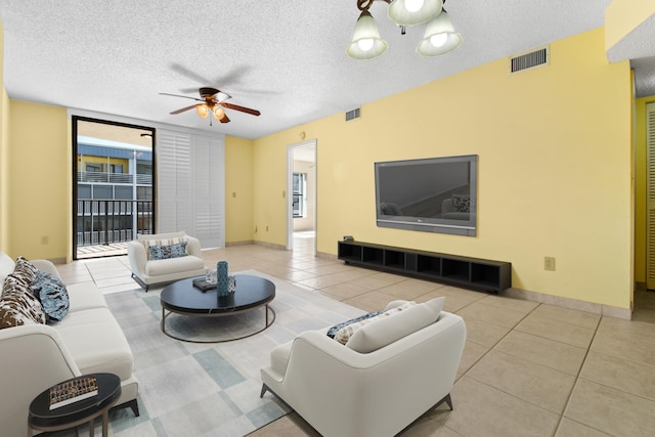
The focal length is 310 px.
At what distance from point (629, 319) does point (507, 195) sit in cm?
166

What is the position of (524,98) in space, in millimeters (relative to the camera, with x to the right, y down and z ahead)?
(2299, -1397, 3602)

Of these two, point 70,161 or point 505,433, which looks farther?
point 70,161

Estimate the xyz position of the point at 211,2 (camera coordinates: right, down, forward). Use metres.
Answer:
(-1.03, -1.91, 2.72)

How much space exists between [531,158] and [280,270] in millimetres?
3861

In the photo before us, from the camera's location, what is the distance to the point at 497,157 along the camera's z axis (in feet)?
12.6

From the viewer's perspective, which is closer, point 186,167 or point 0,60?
point 0,60

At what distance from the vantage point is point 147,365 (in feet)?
7.14

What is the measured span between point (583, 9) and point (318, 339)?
368cm

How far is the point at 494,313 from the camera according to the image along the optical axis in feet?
10.4

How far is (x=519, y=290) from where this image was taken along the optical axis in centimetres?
371

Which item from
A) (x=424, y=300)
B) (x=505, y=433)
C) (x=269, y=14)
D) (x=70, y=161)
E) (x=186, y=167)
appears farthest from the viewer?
(x=186, y=167)

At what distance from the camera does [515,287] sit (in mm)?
3752

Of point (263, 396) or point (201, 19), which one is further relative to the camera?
point (201, 19)

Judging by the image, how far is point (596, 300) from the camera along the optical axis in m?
3.18

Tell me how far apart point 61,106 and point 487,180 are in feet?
23.8

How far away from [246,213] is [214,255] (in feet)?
6.21

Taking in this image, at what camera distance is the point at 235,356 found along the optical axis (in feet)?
7.61

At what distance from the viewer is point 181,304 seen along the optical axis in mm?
2629

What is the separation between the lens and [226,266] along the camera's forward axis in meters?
2.92

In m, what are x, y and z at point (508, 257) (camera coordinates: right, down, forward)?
(2.23, 0.48, 3.81)

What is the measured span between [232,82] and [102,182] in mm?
11115

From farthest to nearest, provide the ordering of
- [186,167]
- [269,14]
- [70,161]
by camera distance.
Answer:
[186,167]
[70,161]
[269,14]
